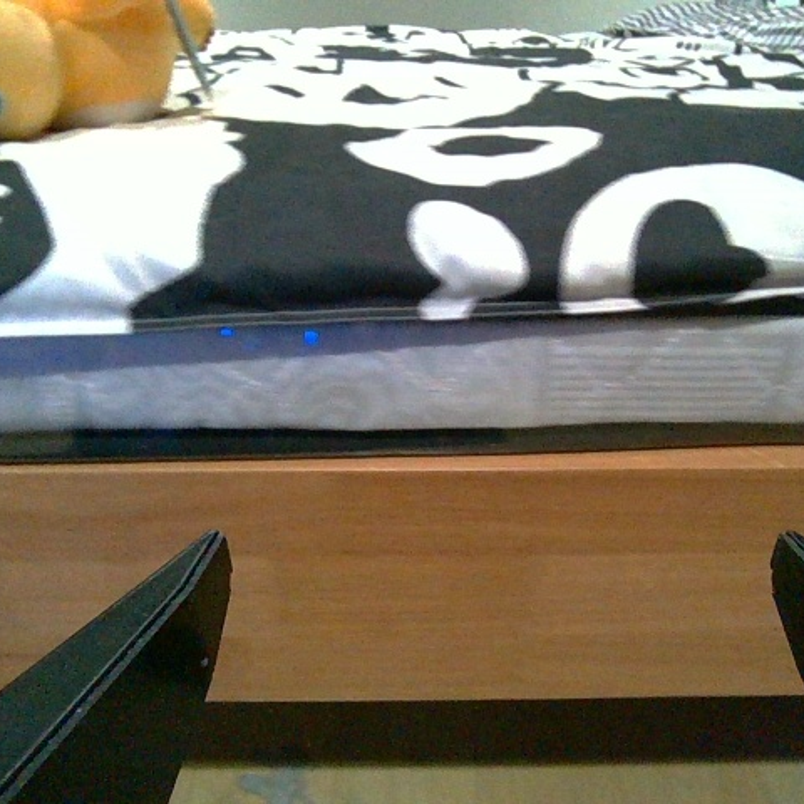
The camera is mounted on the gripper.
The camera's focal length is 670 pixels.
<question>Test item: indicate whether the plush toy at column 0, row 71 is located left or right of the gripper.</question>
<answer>left</answer>
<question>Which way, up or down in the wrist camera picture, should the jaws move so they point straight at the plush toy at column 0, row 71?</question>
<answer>up</answer>
